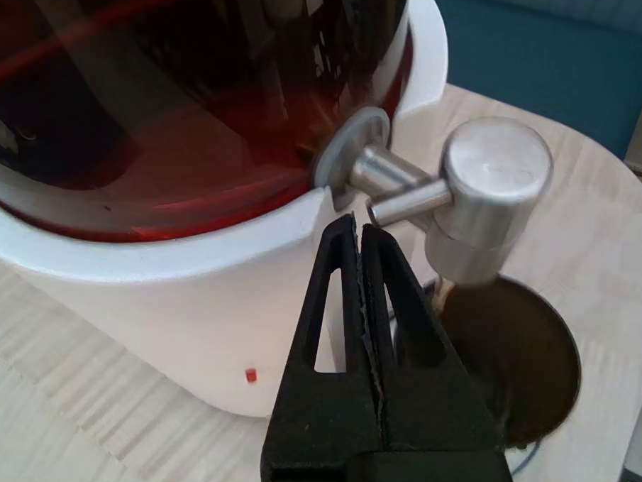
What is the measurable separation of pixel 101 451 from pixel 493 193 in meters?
0.351

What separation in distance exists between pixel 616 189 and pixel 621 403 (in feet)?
0.628

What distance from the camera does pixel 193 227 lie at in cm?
14.1

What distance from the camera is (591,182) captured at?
42.7cm

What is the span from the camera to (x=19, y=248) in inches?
5.65

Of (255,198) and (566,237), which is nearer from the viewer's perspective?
(255,198)

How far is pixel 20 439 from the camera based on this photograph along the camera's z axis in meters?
0.349

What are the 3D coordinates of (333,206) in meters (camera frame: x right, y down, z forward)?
(0.004, -0.011, 0.145)

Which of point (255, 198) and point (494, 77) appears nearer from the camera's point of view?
point (255, 198)

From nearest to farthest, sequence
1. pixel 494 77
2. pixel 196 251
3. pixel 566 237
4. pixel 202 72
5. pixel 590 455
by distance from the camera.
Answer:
pixel 202 72 → pixel 196 251 → pixel 590 455 → pixel 566 237 → pixel 494 77

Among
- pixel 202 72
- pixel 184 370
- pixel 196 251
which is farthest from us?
pixel 184 370

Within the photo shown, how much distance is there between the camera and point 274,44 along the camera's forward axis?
11.1 cm

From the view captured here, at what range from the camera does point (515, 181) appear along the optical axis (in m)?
0.108

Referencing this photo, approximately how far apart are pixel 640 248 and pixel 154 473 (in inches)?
16.54

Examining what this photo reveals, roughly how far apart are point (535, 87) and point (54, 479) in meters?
0.984

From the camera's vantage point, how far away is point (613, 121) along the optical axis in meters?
0.868

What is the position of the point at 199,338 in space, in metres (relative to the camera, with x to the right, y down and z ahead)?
(-0.048, 0.039, 0.182)

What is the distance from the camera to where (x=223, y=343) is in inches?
7.35

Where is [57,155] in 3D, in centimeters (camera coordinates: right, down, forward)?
(-6.7, -2.2, 11.7)

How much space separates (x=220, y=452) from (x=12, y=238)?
242 mm

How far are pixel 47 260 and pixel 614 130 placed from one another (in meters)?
0.969

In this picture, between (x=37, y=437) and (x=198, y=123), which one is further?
(x=37, y=437)

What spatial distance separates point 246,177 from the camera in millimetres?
134
